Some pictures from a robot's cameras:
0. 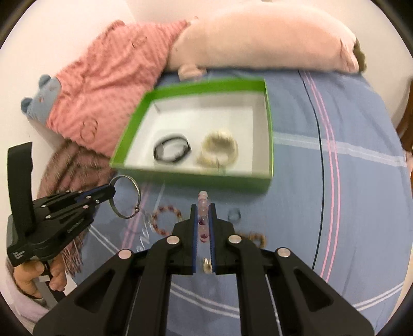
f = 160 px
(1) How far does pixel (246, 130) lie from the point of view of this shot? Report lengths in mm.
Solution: 304
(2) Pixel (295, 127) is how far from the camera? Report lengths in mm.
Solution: 279
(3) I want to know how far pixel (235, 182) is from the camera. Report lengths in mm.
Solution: 217
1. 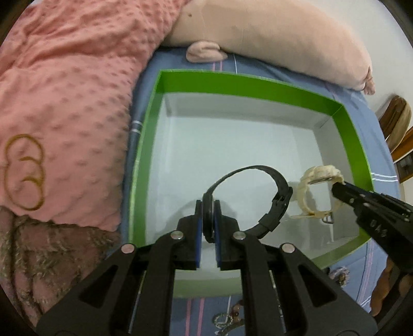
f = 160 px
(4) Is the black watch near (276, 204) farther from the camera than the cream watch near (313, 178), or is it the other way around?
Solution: cream watch
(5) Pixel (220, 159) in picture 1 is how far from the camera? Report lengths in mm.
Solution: 193
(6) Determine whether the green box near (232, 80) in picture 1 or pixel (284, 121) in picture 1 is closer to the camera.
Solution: green box near (232, 80) in picture 1
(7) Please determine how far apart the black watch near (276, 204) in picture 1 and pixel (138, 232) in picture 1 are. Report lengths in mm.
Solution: 106
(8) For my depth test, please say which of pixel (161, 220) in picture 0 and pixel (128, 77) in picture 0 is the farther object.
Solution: pixel (128, 77) in picture 0
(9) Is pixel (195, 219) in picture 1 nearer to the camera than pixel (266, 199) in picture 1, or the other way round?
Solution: pixel (195, 219) in picture 1
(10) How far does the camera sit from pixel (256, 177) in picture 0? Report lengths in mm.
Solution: 192
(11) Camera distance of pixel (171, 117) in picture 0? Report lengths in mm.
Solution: 377
